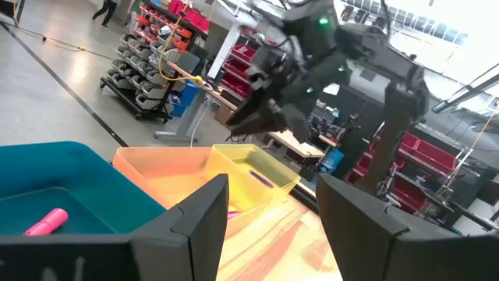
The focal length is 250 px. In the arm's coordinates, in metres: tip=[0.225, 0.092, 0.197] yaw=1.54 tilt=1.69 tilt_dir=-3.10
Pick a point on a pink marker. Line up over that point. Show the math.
Pink marker: at (56, 218)
Where the gripper would land: below the picture
Gap right in the picture ~ -0.137 m
Gap up in the picture ~ 0.139 m
Picture right, in the arm's axes = (cos(yaw), sin(yaw)) = (cos(1.54), sin(1.54)) = (0.031, 1.000)
Picture up, in the arm's axes = (-sin(yaw), cos(yaw)) = (-1.000, 0.031)
Move = gap right * picture right + gap up * picture up = -0.137 * (0.031, 1.000) + 0.139 * (-1.000, 0.031) = (-0.143, -0.133) m
Target = tip + move = (0.225, 0.092) + (-0.143, -0.133) = (0.082, -0.041) m
Length of the move = sqrt((-0.143)**2 + (-0.133)**2) = 0.195 m
Lined up to begin with (within 0.02 m)? 0.195 >= 0.02, so no
